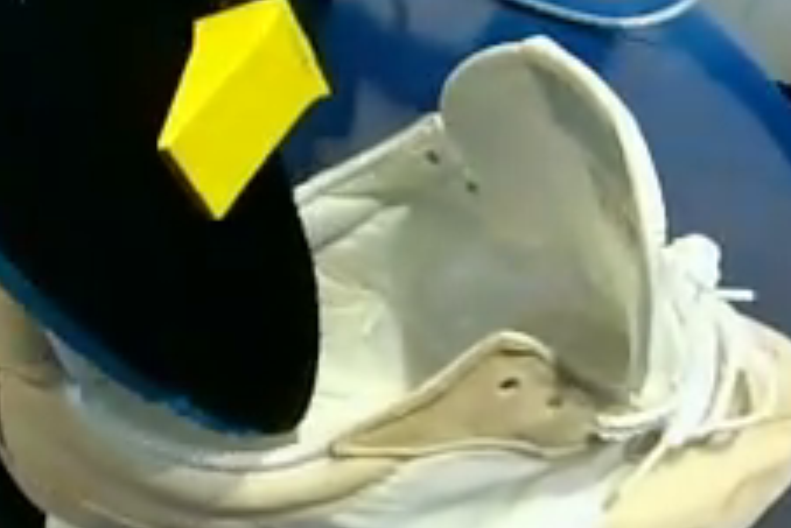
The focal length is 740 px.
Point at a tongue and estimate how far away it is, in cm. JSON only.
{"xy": [558, 162], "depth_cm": 15.5}
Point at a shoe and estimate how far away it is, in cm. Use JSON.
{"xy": [551, 417], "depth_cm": 15.9}
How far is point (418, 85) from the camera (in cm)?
43.4
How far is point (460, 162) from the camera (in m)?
0.183
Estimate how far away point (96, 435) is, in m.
0.151
